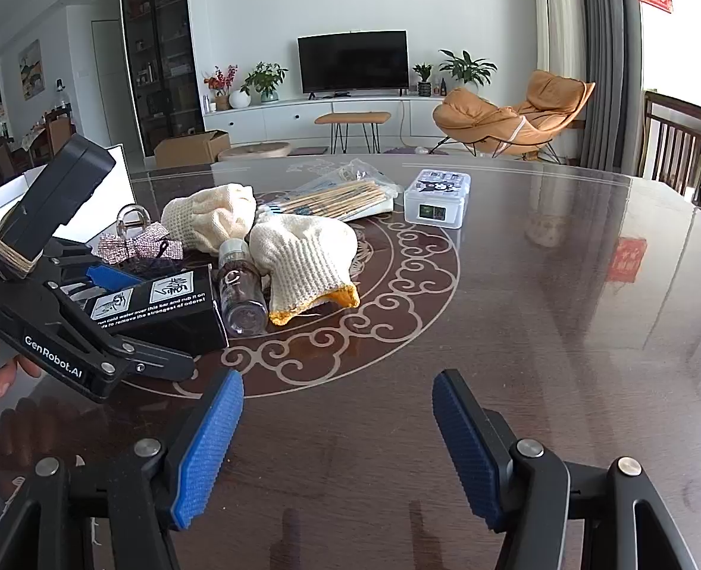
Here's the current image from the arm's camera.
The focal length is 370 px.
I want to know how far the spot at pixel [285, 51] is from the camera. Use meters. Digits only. 2.61
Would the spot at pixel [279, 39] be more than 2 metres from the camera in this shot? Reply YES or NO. YES.
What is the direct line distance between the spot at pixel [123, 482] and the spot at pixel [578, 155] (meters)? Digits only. 3.12
